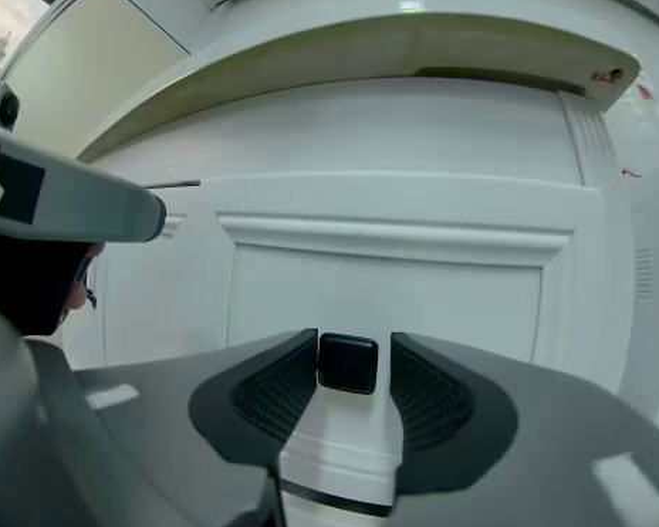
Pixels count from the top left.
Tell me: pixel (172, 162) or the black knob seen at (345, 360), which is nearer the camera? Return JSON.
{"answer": "black knob seen at (345, 360)"}
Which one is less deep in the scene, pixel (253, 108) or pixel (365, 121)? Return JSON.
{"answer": "pixel (365, 121)"}
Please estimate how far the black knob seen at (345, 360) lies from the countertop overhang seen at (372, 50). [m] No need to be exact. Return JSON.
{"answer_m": 0.21}
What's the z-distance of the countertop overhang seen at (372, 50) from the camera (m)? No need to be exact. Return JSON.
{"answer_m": 0.11}
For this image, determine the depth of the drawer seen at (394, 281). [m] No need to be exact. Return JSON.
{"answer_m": 0.13}
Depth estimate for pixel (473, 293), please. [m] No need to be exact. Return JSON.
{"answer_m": 0.11}
